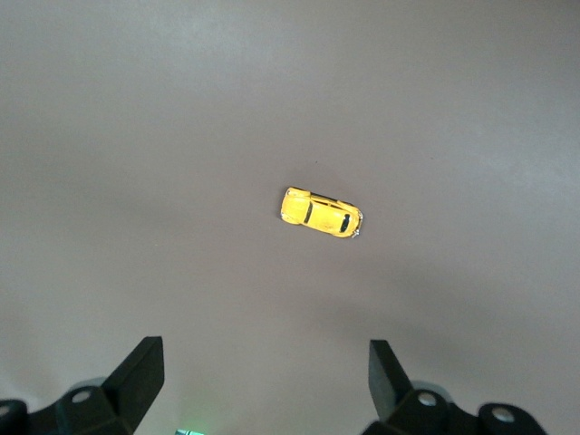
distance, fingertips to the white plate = white plate not found
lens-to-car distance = 17.9 in
